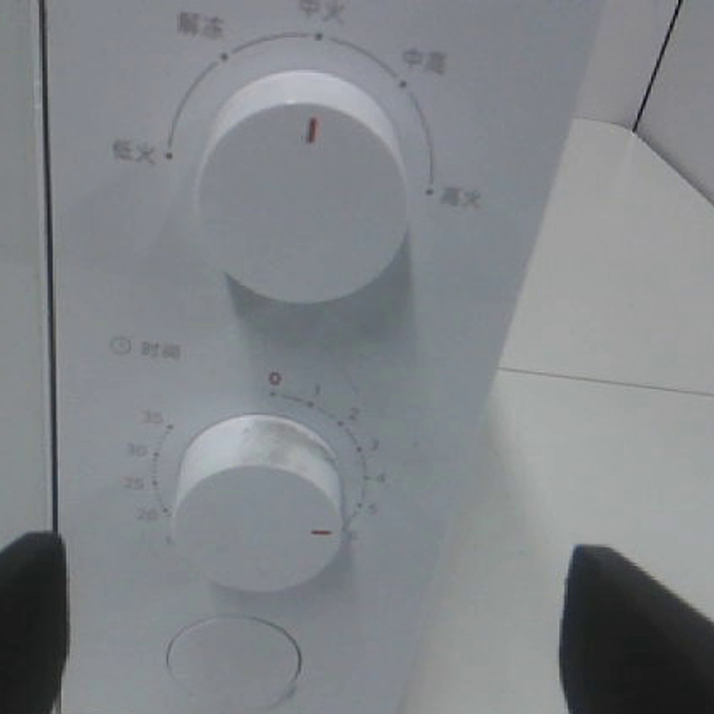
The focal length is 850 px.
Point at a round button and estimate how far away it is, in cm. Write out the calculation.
Location: (232, 662)
Opposite edges: (169, 646), (297, 679)
Apparent size = √((297 - 169)² + (679 - 646)²) = 132 px
Physical size ≈ 3.5 cm
Depth = focal length × physical size / apparent size = 850 × 3.5 / 132 = 22.5 cm
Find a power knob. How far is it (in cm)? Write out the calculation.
Location: (305, 186)
Opposite edges: (300, 70), (300, 301)
Apparent size = 301 - 70 = 231 px
Physical size ≈ 3.9 cm
Depth = focal length × physical size / apparent size = 850 × 3.9 / 231 = 14.4 cm
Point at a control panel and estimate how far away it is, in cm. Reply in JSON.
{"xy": [289, 357], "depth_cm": 17.5}
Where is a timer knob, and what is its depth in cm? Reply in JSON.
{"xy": [260, 502], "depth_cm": 17.4}
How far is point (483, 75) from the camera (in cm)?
14.7
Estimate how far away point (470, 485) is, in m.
0.373
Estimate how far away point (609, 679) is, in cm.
10.8
